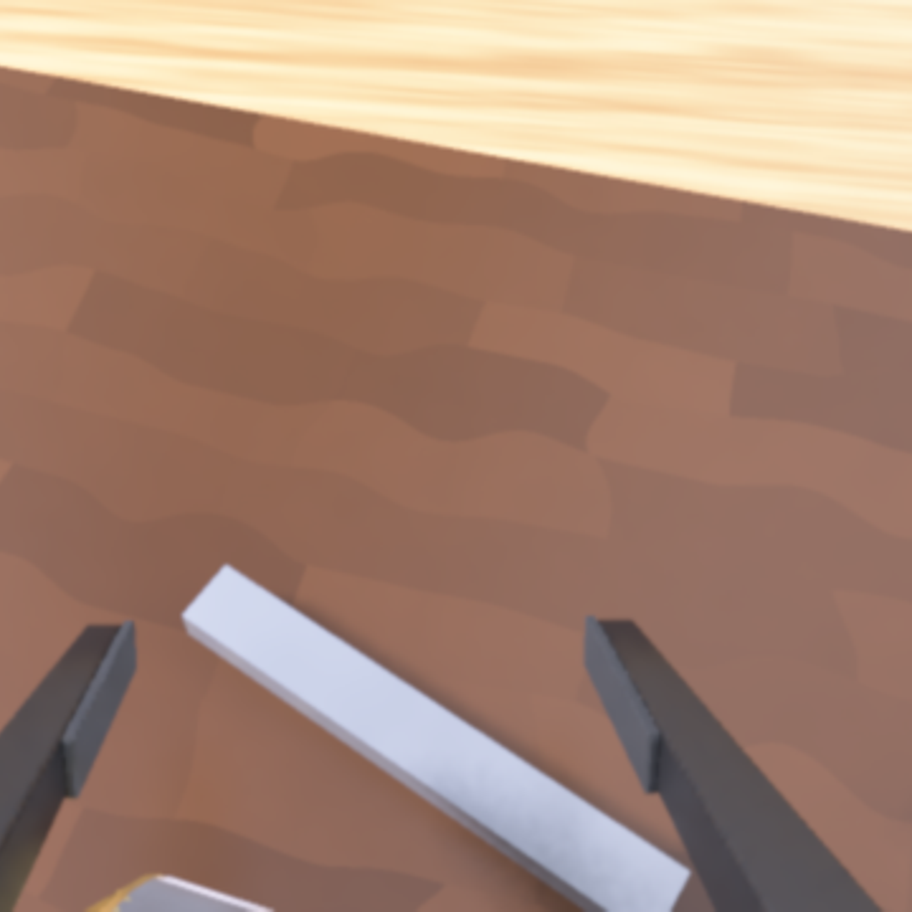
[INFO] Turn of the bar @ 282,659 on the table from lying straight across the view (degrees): 33 deg
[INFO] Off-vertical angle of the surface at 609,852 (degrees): 90 deg
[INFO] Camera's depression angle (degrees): 57 deg
